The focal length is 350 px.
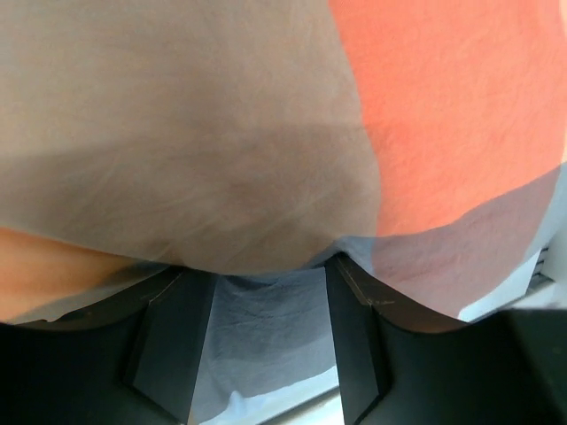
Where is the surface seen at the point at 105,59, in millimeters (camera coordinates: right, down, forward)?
(-47, -42, 92)

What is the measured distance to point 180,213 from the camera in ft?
0.374

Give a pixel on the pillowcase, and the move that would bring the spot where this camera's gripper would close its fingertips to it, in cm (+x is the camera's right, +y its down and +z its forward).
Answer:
(222,134), offset (-1.3, -4.2, -4.0)

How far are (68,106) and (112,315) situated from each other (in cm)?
5.7

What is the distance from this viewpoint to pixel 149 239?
0.116m

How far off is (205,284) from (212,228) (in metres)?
0.023

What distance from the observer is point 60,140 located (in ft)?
0.301

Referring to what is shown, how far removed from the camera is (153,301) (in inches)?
3.33

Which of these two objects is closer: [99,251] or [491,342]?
[491,342]

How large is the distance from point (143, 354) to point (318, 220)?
0.083m

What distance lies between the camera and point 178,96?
0.101 meters

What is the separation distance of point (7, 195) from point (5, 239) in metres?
0.017

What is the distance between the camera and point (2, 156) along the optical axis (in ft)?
0.289

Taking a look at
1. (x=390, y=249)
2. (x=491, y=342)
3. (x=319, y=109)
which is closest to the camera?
(x=491, y=342)

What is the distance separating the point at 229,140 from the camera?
111mm

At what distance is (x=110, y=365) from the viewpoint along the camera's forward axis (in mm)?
61

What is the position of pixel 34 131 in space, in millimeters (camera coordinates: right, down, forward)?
(-65, -22, 89)

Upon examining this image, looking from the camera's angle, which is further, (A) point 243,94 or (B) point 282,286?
(B) point 282,286
